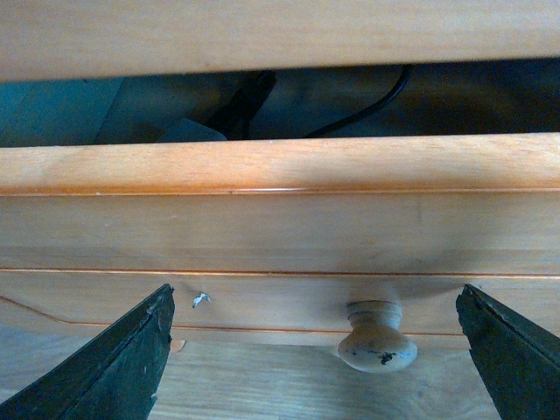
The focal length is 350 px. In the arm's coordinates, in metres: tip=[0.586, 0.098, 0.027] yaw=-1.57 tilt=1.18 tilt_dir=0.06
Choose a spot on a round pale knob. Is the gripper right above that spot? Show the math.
Round pale knob: at (378, 339)
Going straight down, the gripper lands at: (308, 292)
Gap right in the image: about 0.019 m
Gap up in the image: about -0.011 m
Image right, in the arm's axes = (cos(yaw), sin(yaw)) = (cos(-1.57), sin(-1.57)) = (0.001, -1.000)
Image up, in the arm's axes = (-sin(yaw), cos(yaw)) = (1.000, 0.001)
Move = gap right * image right + gap up * image up = 0.019 * (0.001, -1.000) + (-0.011) * (1.000, 0.001) = (-0.011, -0.019) m
New position = tip + move = (0.586, 0.098) + (-0.011, -0.019) = (0.575, 0.079) m
Length of the move = sqrt((-0.011)^2 + (-0.019)^2) = 0.022 m
Lined up (within 0.02 m)? 0.022 >= 0.02, so no
